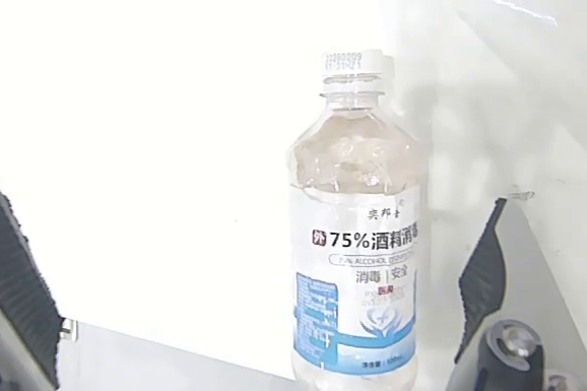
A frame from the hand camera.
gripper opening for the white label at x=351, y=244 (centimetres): 5.7
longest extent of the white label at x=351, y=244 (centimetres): 8.7
